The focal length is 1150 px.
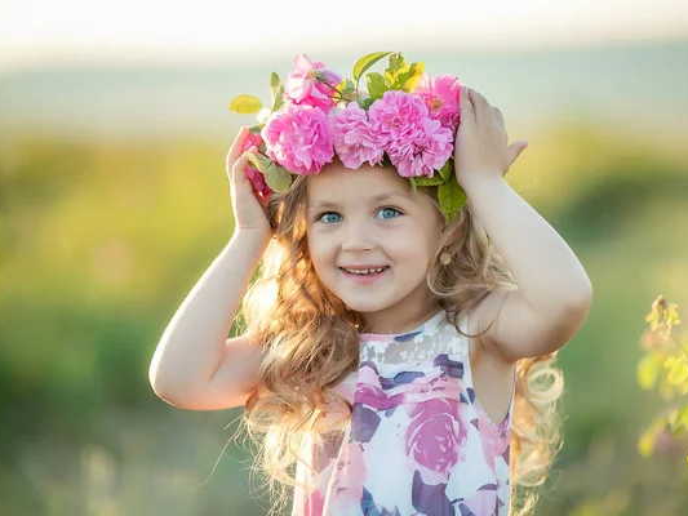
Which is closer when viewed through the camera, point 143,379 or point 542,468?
point 542,468

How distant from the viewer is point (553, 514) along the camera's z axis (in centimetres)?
442

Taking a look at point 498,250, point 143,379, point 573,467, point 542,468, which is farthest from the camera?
point 143,379

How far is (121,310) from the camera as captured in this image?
19.2 ft

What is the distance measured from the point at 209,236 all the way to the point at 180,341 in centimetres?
354

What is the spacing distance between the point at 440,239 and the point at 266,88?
10.1 ft

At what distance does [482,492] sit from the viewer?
2.29m

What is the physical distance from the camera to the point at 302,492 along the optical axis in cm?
247

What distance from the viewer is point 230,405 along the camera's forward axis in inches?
99.5

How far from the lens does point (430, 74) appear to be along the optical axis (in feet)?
7.86

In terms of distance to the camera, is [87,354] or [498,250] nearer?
[498,250]

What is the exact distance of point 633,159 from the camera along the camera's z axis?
227 inches

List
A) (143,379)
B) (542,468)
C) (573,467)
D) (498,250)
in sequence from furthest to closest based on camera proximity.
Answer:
(143,379)
(573,467)
(542,468)
(498,250)

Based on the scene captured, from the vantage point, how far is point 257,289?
8.66 feet

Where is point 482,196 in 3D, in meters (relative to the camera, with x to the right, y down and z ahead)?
(0.28, -0.12, 2.28)

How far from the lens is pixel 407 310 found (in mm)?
2442

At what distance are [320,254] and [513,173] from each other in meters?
3.03

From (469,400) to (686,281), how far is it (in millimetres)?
3439

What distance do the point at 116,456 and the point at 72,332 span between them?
1.04 metres

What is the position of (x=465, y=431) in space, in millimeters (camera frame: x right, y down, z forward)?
(246, 352, 2321)

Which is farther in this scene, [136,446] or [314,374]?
[136,446]

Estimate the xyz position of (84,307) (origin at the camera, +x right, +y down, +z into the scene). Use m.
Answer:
(-1.34, 0.26, 5.94)

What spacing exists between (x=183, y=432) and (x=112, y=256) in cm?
139
